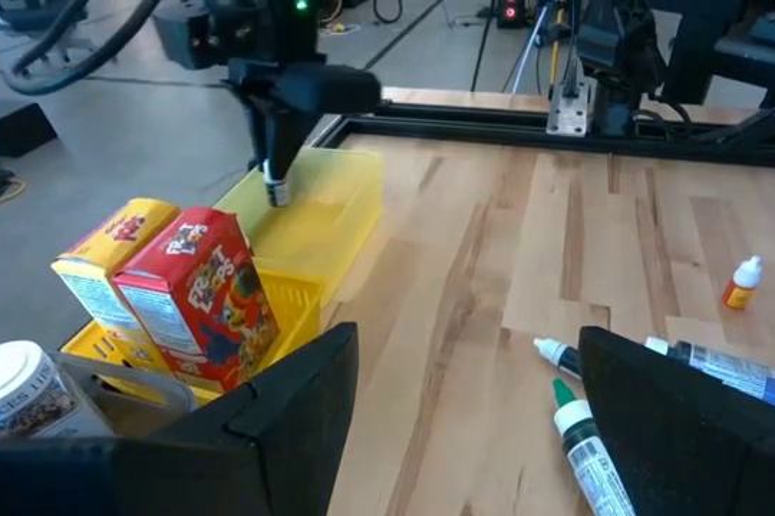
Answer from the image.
What's the left-right separation from the fingertips to the red box at x=188, y=284? 15.4 cm to the left.
Should the TCP slide left or right to align with the yellow box at x=86, y=265? Left.
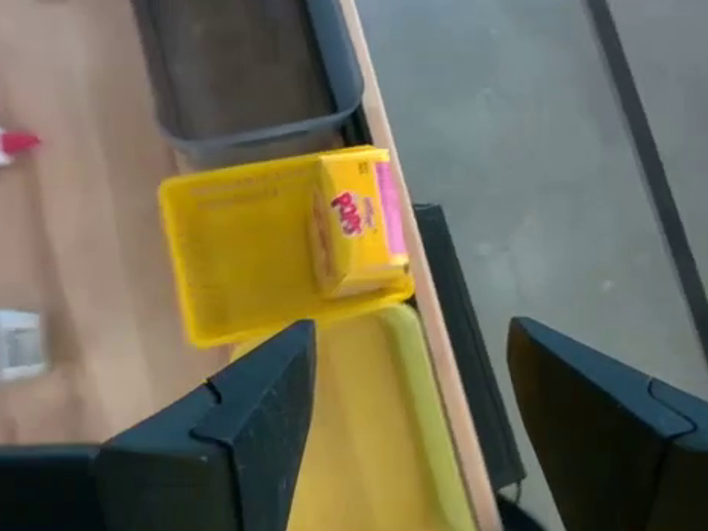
What's the left-right separation from the fingertips to the yellow box at x=360, y=255? 1.9 cm to the left.
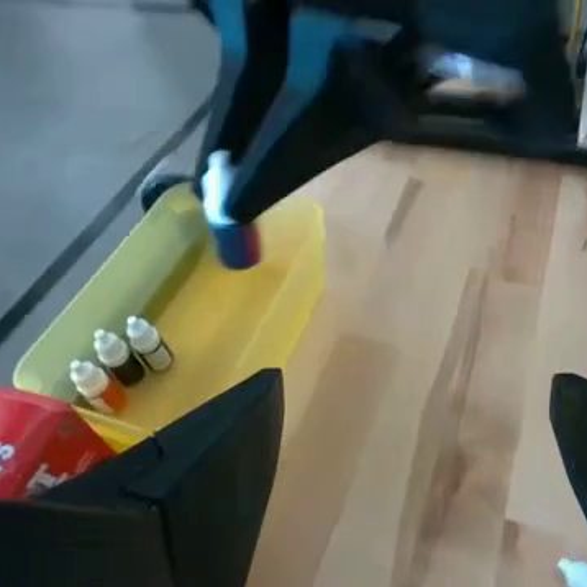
What's the left-right separation from the fingertips to the white cap at x=112, y=350? 17.2 cm to the left.
